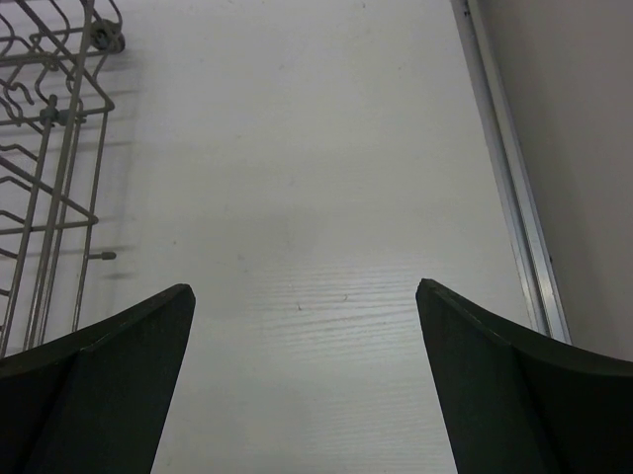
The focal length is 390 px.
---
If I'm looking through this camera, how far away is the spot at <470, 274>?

Approx. 319 mm

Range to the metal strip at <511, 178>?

Approx. 369 mm

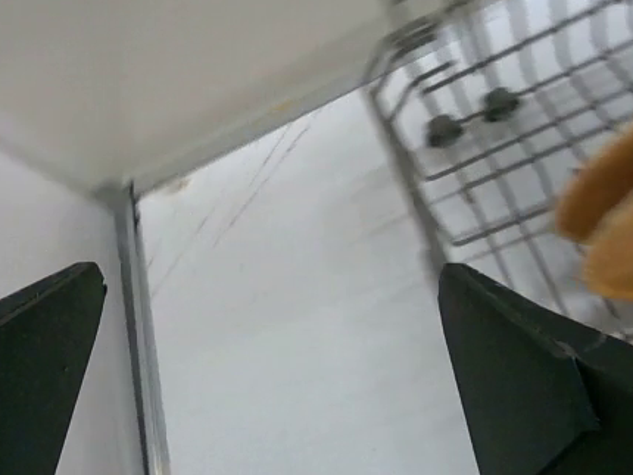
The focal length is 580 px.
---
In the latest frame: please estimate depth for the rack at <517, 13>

Approx. 540 mm

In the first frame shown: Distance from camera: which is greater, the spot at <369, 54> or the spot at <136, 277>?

The spot at <369, 54>

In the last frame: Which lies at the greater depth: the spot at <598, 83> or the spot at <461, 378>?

The spot at <598, 83>

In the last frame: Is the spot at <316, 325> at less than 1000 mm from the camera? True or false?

True

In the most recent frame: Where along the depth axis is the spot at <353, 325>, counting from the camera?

Approx. 512 mm

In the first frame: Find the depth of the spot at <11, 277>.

Approx. 334 mm

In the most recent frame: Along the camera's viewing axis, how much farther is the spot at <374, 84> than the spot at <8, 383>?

Approx. 487 mm

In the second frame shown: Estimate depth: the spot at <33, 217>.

Approx. 588 mm

